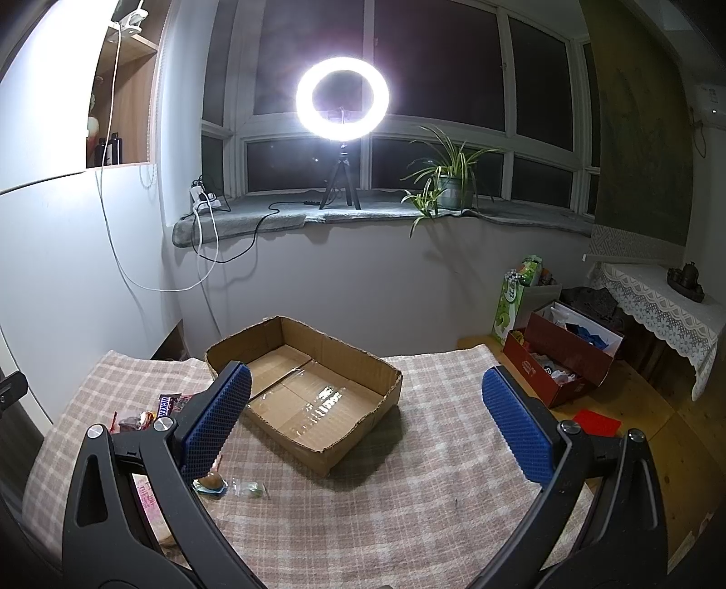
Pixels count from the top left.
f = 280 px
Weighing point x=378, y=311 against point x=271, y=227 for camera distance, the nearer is point x=271, y=227.
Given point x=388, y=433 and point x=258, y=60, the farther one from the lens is point x=258, y=60.
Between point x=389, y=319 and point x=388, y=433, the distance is 0.572 metres.
